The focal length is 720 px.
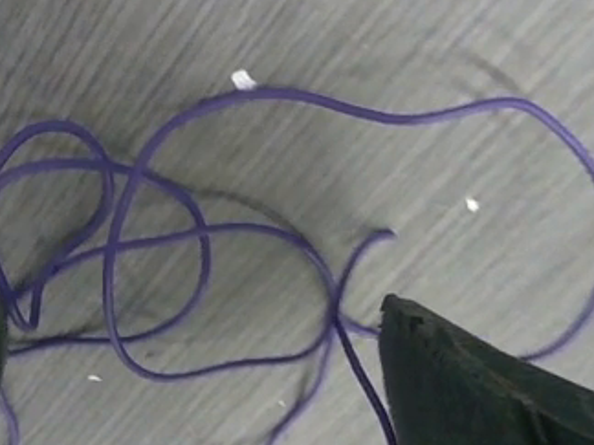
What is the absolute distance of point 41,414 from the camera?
168 millimetres

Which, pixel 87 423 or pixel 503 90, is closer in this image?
pixel 503 90

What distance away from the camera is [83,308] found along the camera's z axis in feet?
0.501

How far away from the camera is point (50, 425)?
0.171 meters

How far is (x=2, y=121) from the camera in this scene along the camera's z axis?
0.123 meters

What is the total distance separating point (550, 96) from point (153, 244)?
87 millimetres

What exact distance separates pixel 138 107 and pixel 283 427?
10.3 centimetres

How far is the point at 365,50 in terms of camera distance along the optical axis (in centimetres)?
13.5

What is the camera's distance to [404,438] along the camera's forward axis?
0.417ft

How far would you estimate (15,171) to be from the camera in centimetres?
12.9

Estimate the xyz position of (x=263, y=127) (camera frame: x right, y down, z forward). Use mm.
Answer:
(-7, -18, 139)

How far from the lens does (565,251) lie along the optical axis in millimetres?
182

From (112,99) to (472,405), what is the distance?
0.078 meters

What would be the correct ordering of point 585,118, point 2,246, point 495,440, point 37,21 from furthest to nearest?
point 585,118 > point 2,246 > point 37,21 > point 495,440

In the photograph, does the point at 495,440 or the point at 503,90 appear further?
the point at 503,90

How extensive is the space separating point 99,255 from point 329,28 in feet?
0.210

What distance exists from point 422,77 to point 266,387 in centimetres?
8.7

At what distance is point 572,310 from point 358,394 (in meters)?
0.060

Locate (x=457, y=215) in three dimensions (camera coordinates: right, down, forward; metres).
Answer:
(0.035, -0.002, 0.165)

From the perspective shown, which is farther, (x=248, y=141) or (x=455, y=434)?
(x=248, y=141)

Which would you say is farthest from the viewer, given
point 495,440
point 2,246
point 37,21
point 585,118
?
point 585,118

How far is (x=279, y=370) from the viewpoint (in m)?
0.181

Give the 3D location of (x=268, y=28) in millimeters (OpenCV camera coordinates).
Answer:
(-5, -34, 127)
